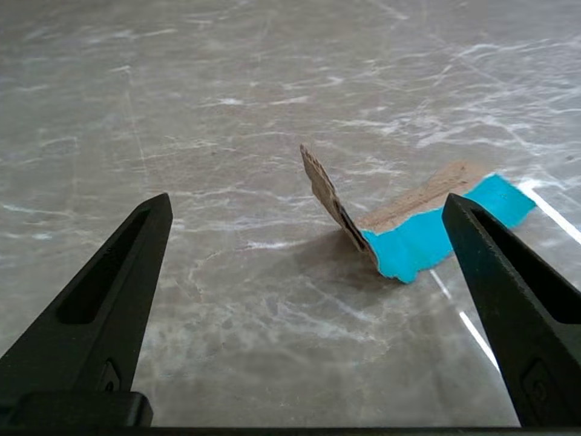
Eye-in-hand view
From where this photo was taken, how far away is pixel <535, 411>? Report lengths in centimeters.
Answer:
~7.6 centimeters
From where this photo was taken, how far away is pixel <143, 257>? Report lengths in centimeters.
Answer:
~9.4 centimeters
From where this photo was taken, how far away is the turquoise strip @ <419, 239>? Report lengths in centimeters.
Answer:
~15.9 centimeters
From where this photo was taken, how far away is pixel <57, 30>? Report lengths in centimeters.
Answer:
~34.9 centimeters
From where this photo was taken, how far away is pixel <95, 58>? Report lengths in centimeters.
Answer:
~30.3 centimeters
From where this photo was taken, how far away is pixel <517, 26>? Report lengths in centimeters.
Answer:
~30.6 centimeters
